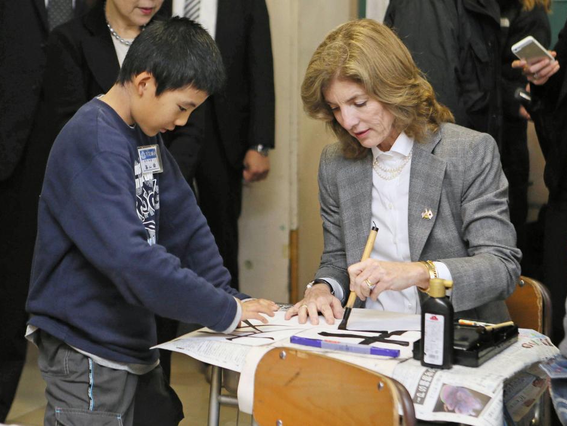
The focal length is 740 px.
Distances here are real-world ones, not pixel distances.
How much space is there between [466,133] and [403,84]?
24cm

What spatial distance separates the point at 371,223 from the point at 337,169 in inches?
9.0

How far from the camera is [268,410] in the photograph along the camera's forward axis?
145cm

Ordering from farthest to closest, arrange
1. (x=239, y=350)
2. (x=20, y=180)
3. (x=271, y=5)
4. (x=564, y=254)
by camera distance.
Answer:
(x=271, y=5), (x=20, y=180), (x=564, y=254), (x=239, y=350)

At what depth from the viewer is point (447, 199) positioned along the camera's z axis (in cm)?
213

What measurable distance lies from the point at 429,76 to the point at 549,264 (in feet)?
2.73

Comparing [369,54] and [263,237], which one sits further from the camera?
[263,237]

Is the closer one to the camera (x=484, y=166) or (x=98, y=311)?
(x=98, y=311)

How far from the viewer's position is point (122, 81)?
1840 mm

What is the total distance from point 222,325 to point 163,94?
573mm

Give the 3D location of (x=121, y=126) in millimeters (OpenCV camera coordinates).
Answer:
(-394, -211, 1790)

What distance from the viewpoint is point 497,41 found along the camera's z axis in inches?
120

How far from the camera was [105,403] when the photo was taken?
176cm

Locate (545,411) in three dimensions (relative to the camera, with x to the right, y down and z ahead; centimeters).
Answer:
(69, 52, 193)

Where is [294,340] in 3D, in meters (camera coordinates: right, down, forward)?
(0.02, 0.28, 1.65)

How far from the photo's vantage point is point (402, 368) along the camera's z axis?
1.46 meters

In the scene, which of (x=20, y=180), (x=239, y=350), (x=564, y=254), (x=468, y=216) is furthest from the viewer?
(x=20, y=180)

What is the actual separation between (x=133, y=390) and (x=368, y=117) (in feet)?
3.28

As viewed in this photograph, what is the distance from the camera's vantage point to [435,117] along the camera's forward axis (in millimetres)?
2242

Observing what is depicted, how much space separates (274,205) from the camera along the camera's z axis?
4.02 meters

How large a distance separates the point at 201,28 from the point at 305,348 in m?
0.90

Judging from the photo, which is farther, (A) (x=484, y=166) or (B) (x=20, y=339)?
(B) (x=20, y=339)

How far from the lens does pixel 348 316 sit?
6.19ft
